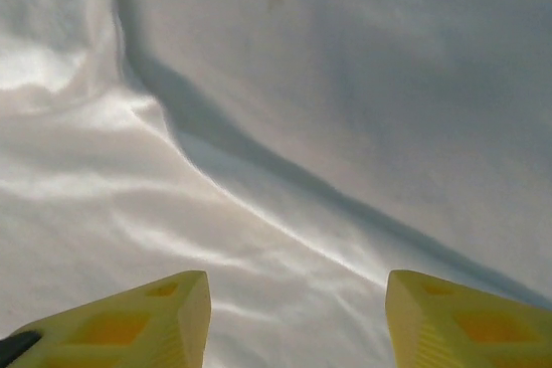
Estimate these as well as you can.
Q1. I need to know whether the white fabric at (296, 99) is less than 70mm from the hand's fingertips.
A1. no

